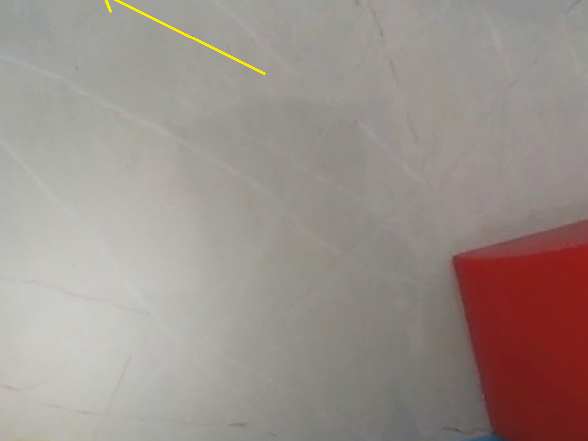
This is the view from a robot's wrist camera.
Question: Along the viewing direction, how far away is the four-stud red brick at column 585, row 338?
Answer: 9.3 centimetres

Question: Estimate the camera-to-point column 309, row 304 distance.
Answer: 11.0 centimetres

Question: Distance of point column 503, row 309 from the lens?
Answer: 10.1 centimetres

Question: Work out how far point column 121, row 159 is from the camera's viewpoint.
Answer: 10.7 centimetres

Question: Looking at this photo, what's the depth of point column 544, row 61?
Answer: 10.8 centimetres

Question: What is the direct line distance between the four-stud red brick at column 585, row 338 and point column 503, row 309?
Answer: 1.3 centimetres

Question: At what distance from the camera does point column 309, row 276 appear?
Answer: 11.0 centimetres

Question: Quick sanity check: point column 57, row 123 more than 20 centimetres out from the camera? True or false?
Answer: false

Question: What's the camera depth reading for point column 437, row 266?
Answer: 11.0 centimetres

